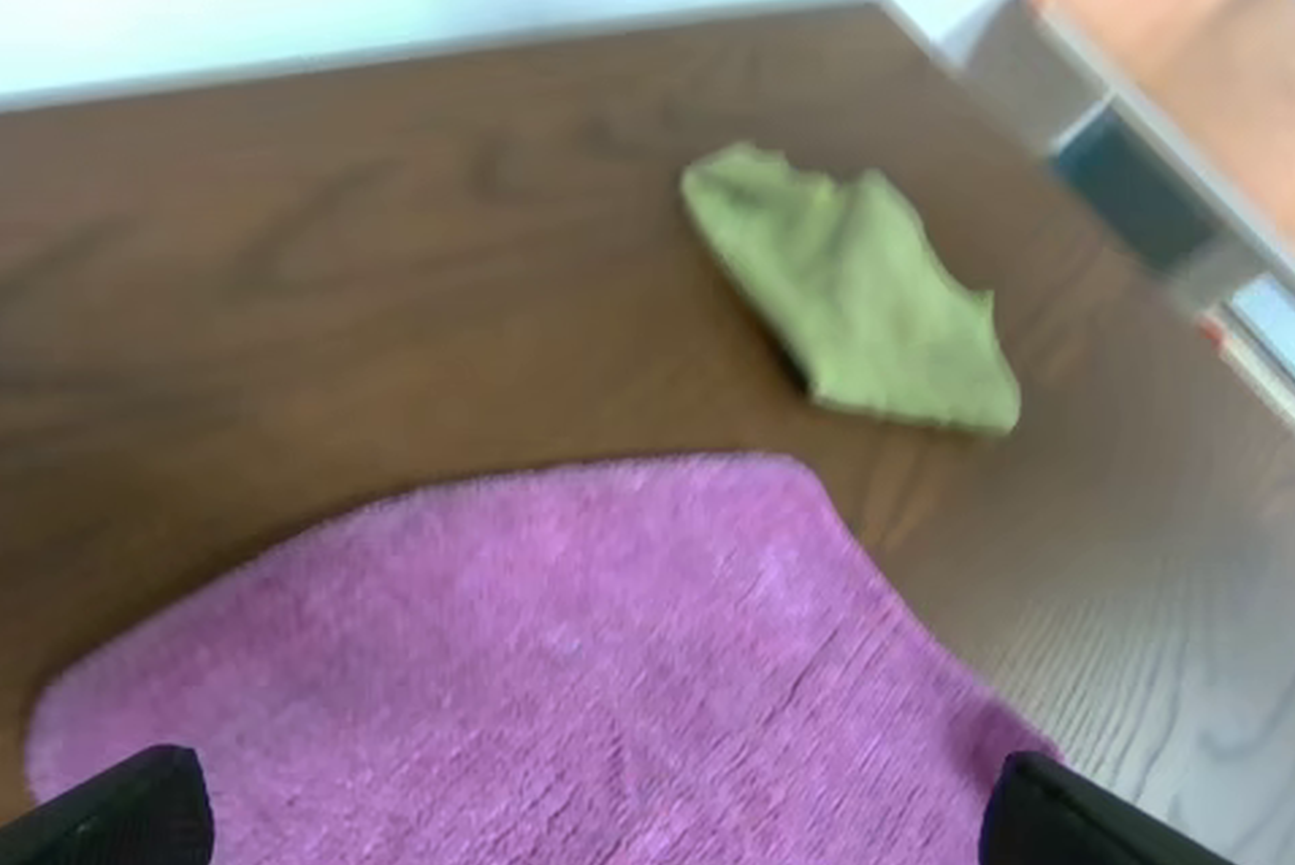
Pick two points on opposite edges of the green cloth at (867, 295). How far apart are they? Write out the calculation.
True size ≈ 19.4 cm
Edge pixels: (769, 152), (954, 423)
Size in pixels = sqrt((954 - 769)^2 + (423 - 152)^2) = 328 px
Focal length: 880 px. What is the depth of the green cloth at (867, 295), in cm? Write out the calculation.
Distance from the camera = focal length * true size / size in pixels = 880 * 19.4 / 328 = 52.0 cm
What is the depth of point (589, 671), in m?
0.32
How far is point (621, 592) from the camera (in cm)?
34.4
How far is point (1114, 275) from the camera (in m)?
0.71
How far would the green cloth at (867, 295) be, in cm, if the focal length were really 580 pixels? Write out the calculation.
Distance from the camera = focal length * true size / size in pixels = 580 * 19.4 / 328 = 34.3 cm
